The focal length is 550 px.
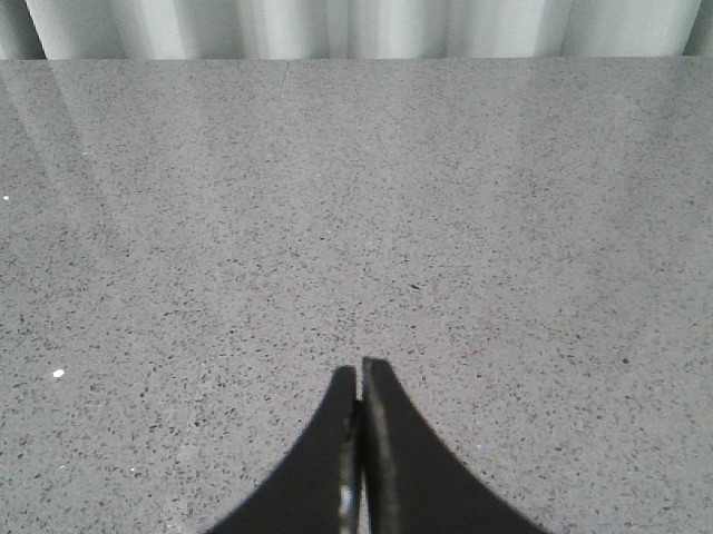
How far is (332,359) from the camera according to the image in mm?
311

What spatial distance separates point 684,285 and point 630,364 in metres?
0.083

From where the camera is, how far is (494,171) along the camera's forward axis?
451mm

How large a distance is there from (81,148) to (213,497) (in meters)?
0.354

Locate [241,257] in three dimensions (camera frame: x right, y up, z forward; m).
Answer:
(-0.077, -0.002, 0.376)

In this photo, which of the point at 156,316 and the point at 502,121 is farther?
the point at 502,121

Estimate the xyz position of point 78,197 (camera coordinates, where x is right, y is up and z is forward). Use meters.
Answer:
(-0.214, 0.044, 0.430)

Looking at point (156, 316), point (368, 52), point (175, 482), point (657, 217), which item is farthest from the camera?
point (368, 52)

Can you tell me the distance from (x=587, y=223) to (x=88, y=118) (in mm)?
451

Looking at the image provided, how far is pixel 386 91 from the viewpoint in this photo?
0.562m

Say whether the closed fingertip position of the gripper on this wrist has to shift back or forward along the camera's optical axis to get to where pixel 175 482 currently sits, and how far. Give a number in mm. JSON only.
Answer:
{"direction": "forward", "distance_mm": 144}

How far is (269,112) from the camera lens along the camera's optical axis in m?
0.530

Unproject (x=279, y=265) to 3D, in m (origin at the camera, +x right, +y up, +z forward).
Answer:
(-0.050, -0.008, 0.370)

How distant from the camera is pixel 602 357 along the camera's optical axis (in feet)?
1.021

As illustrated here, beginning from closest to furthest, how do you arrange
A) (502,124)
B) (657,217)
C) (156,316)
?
(156,316)
(657,217)
(502,124)

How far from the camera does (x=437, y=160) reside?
0.465 metres

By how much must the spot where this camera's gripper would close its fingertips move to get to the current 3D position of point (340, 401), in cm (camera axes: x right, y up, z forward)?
(-0.5, 0.6, -2.1)

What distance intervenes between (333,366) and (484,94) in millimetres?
364

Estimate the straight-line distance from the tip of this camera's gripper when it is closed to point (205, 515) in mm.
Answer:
172

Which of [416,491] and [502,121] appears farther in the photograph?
[502,121]

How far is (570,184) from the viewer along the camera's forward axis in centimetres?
43.7

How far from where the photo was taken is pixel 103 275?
36.5cm

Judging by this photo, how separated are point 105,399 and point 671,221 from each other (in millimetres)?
391

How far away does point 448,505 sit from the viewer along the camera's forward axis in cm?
6.6

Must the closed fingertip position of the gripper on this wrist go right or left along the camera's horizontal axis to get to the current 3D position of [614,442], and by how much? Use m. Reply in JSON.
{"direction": "right", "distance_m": 0.126}

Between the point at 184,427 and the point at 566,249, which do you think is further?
the point at 566,249

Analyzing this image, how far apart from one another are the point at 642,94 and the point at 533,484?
0.444m
